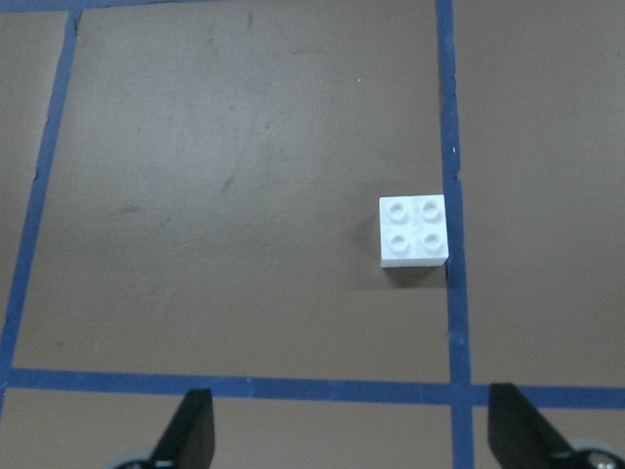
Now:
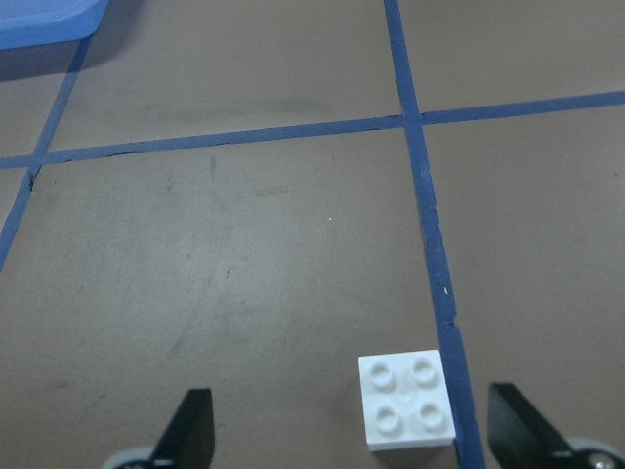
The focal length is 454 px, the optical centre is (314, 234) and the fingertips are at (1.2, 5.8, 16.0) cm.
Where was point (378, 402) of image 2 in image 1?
[393, 231]
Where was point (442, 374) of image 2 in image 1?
[444, 213]
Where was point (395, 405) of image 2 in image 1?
[405, 234]
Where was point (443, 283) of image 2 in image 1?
[453, 143]
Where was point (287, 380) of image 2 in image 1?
[319, 214]
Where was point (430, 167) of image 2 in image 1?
[454, 35]
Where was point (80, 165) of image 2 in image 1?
[121, 12]
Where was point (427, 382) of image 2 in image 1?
[432, 218]
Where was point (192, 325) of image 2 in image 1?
[240, 167]
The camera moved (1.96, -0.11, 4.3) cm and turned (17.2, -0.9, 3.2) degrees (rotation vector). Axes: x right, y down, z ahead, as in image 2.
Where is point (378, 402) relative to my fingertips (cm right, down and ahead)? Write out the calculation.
In image 1: (393, 231)
Lens distortion: small
Corrected for the turn = (393, 231) rotated by (-17.2, 0.9, -3.2) degrees = (408, 366)
Disparity in y = 366 − 402 = -36 px
Pixels from centre = 366 − 234 = 132 px
Depth = (focal length × move down − pixels from centre × move ahead) / disparity = (454 × (-0.11) − 132 × 4.3) / (-36) = (-49.94 − 567.6) / (-36) = -617.54 / (-36) = 17.2 cm
Right of the camera = (x − centre x) × depth / focal length = (378 − 314) × 17.2 / 454 = 2.4 cm
Down from the camera = (y − centre y) × depth / focal length = (402 − 234) × 17.2 / 454 = 6.4 cm
From the fingertips = (right, down, depth) − fingertips = (2.4, 6.4, 17.2) − (1.2, 5.8, 16.0) = (1.2, 0.6, 1.2) cm
Between the fingers? maybe
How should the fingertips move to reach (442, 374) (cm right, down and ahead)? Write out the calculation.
In image 1: (444, 213)
Lens distortion: small
Corrected for the turn = (444, 213) rotated by (-17.2, 0.9, -3.2) degrees = (458, 344)
Disparity in y = 344 − 374 = -30 px
Pixels from centre = 344 − 234 = 110 px
Depth = (focal length × move down − pixels from centre × move ahead) / disparity = (454 × (-0.11) − 110 × 4.3) / (-30) = (-49.94 − 473) / (-30) = -522.94 / (-30) = 17.4 cm
Right of the camera = (x − centre x) × depth / focal length = (442 − 314) × 17.4 / 454 = 4.9 cm
Down from the camera = (y − centre y) × depth / focal length = (374 − 234) × 17.4 / 454 = 5.4 cm
From the fingertips = (right, down, depth) − fingertips = (4.9, 5.4, 17.4) − (1.2, 5.8, 16.0) = (3.7, -0.4, 1.4) cm
Between the fingers? maybe
